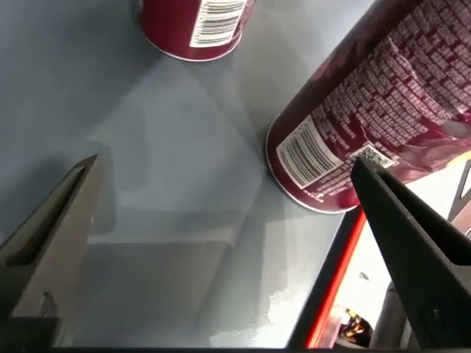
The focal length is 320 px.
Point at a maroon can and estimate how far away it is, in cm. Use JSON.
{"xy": [191, 27], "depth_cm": 15.3}
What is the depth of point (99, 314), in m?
0.126
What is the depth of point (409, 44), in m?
0.087
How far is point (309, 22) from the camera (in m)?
0.206
